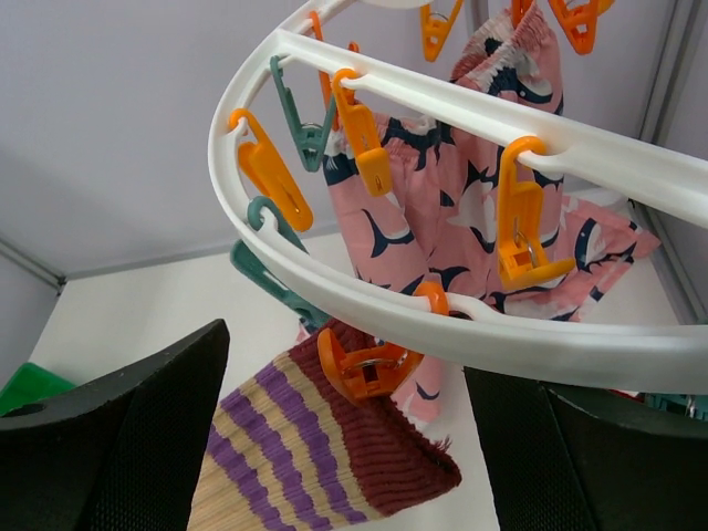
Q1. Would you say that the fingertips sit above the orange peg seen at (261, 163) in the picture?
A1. no

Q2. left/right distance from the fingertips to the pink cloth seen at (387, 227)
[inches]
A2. 1.2 inches right

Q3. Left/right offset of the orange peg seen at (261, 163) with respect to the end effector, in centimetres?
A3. 3.8 centimetres left

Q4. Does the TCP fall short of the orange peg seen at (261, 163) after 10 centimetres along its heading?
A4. no

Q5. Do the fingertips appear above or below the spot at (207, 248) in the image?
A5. below

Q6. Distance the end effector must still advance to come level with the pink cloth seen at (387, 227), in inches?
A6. 6.7 inches

